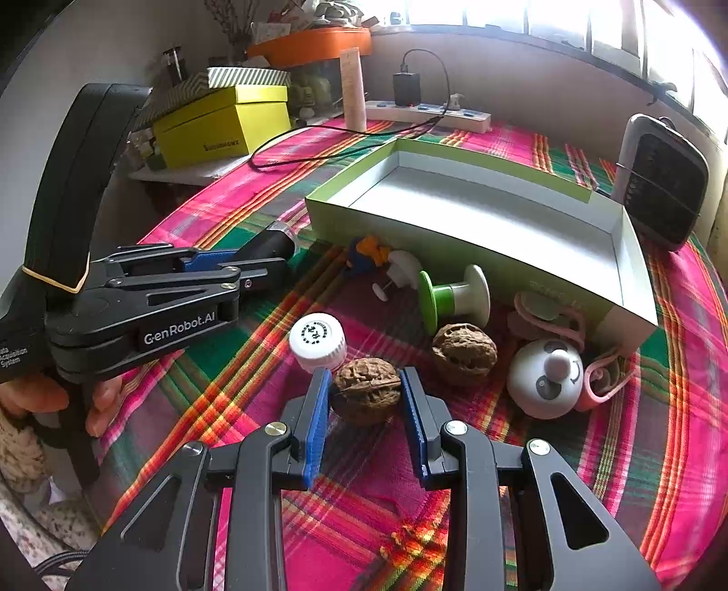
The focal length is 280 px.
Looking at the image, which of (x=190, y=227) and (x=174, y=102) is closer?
(x=190, y=227)

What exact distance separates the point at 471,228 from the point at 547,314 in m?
0.10

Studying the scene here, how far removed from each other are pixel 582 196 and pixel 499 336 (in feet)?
0.58

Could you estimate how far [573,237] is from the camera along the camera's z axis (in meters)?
0.18

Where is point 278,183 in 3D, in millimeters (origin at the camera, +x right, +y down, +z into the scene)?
(-94, -137, 287)

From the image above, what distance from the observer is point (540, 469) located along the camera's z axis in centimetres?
5.4

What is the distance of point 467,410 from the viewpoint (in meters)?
0.12

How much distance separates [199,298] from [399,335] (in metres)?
0.10

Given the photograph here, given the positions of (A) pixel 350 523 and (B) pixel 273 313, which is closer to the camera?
(A) pixel 350 523

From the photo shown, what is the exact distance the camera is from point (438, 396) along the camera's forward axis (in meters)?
0.12

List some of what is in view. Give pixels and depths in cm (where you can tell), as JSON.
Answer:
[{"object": "walnut", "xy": [367, 389], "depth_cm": 10.2}, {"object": "green box", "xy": [637, 291]}]

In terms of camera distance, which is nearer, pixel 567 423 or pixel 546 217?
pixel 567 423

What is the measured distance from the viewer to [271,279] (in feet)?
0.55

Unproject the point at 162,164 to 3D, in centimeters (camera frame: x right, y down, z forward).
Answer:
(-48.9, -34.5, 49.4)

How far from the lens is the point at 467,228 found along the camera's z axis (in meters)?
0.20

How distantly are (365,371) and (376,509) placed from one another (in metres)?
0.06

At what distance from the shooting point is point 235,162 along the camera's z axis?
14.76 inches

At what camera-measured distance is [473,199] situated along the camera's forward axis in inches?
8.73
